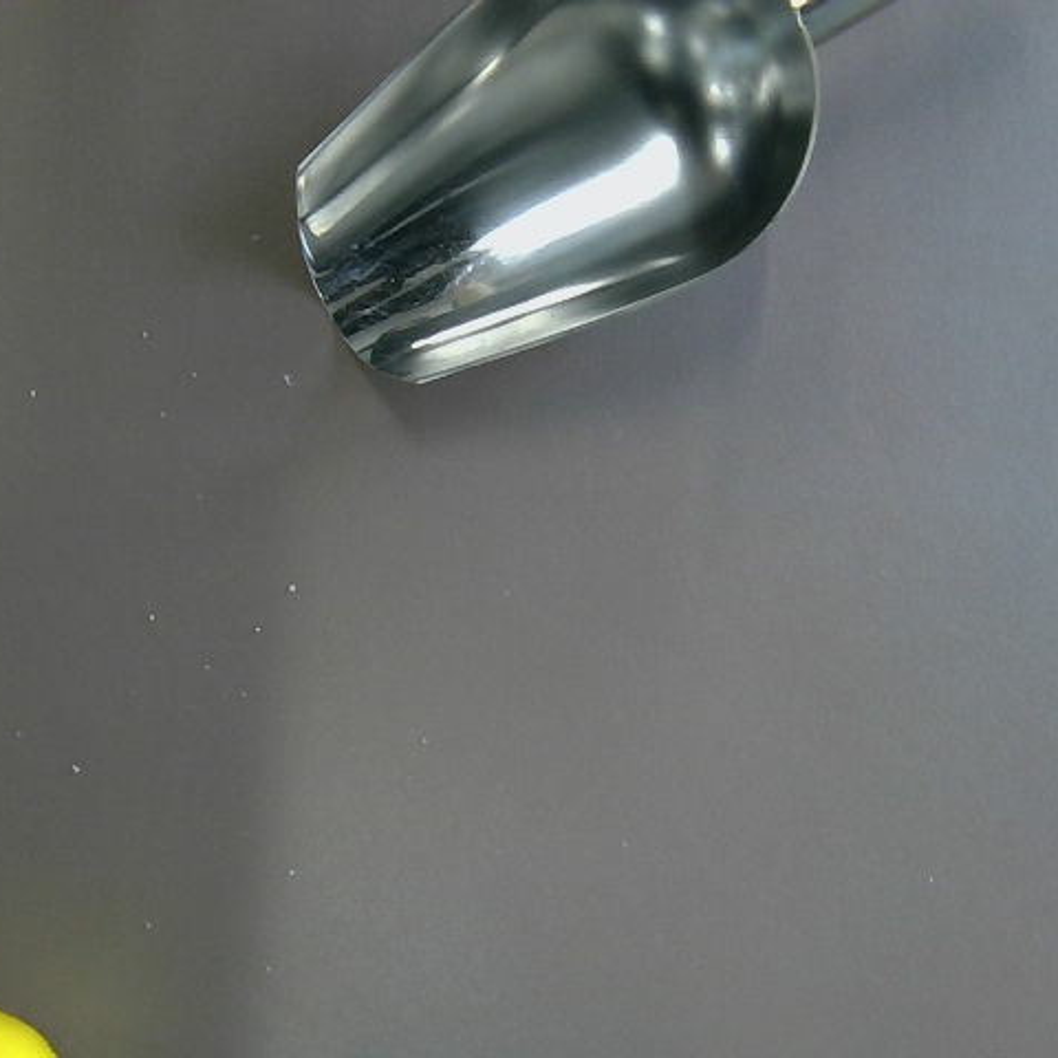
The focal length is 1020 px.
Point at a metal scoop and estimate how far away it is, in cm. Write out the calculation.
Position in the image: (567, 159)
Opposite edges: (305, 254), (811, 49)
Size in pixels = sqrt((811 - 305)**2 + (254 - 49)**2) = 546 px
Physical size ~ 14.8 cm
Distance = focal length * physical size / size in pixels = 1020 * 14.8 / 546 = 27.6 cm
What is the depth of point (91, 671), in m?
0.31
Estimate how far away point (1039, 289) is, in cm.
31.6
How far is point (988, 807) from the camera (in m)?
0.32
